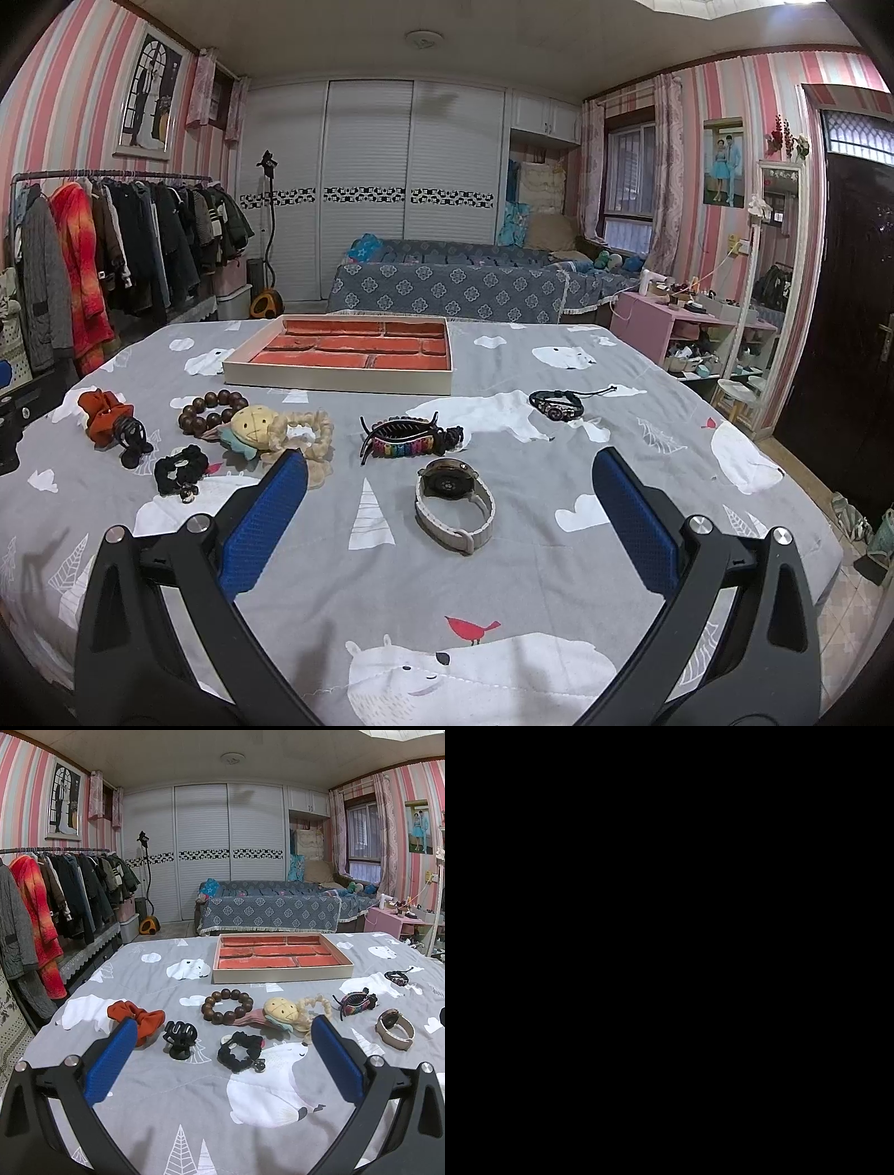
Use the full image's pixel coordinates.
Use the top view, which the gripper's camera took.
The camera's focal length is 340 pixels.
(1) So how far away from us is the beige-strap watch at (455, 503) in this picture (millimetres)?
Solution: Its depth is about 271 millimetres.
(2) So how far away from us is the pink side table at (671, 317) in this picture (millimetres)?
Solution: Its depth is about 1538 millimetres.
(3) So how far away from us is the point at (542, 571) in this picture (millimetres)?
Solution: Its depth is about 203 millimetres.
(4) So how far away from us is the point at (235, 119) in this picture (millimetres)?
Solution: Its depth is about 2465 millimetres.
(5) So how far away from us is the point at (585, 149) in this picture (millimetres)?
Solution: Its depth is about 3111 millimetres.
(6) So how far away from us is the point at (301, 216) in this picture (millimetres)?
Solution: Its depth is about 3294 millimetres.
